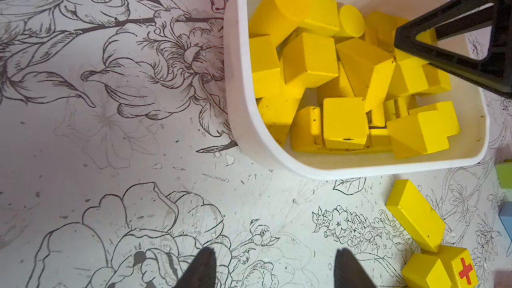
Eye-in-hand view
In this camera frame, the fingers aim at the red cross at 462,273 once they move down.
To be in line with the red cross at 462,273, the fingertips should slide 163 mm right.
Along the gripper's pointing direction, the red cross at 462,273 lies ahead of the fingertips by 94 mm.
